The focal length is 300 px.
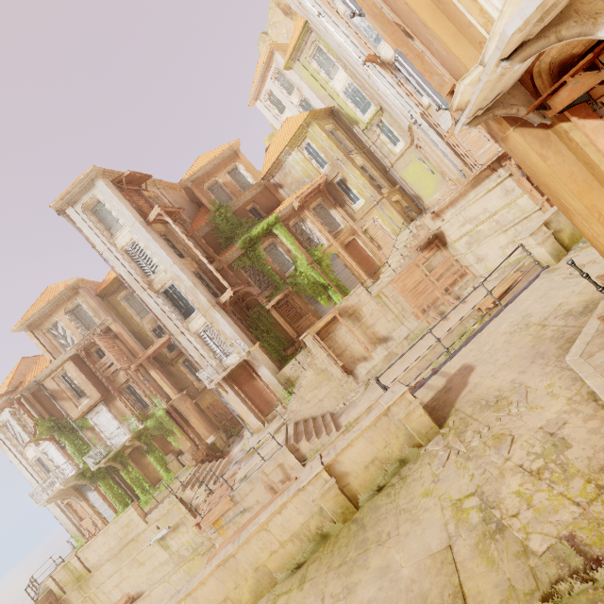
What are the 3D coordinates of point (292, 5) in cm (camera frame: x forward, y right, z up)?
(2294, -75, 2254)

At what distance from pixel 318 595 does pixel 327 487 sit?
161cm

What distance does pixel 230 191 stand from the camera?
2611 centimetres

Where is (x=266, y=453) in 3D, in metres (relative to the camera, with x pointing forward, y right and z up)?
(15.85, -1.86, -7.95)

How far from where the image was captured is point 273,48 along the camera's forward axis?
30.3 metres

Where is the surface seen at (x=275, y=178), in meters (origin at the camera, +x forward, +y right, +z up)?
(26.00, -2.32, 10.60)

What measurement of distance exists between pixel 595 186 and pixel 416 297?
48.5ft

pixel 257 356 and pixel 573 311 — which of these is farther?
pixel 257 356

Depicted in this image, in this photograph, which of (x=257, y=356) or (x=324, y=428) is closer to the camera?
(x=324, y=428)

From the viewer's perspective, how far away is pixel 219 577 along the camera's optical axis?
6109 millimetres

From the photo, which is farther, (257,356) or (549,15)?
(257,356)

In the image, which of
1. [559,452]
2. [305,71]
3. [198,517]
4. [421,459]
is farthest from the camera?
[305,71]

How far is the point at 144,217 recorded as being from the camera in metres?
21.4

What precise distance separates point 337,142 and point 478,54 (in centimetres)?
2142

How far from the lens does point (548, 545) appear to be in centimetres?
341

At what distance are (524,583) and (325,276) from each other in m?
20.4

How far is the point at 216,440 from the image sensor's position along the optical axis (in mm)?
23250

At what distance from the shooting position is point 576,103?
3.32 meters

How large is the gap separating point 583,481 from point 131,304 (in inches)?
1153

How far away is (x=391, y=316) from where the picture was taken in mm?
18438

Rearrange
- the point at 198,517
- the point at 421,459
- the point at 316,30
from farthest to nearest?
the point at 316,30 > the point at 198,517 > the point at 421,459

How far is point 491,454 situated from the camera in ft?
16.2

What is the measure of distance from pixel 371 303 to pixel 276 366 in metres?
7.87
